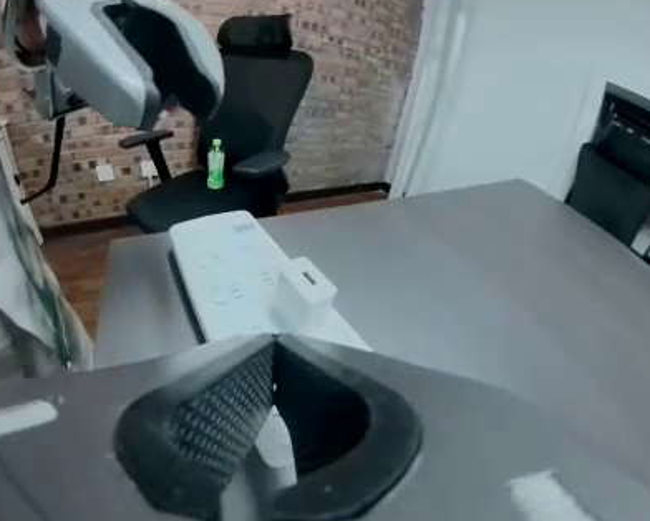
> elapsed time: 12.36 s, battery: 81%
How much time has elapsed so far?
The elapsed time is 12.36 s.
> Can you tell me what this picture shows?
A robot gripper's view of a grey desk with a white power strip and a white plug-in charger on it, with a black office chair holding a green bottle in front of a brick wall behind.
> In this photo, does the small white charger located at (305,284) lie less than 30 centimetres from the point the shot was taken from?
Yes.
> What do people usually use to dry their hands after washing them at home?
A towel
> what's the gap in depth from point (183,334) to point (475,226)
Use cm.
22.3
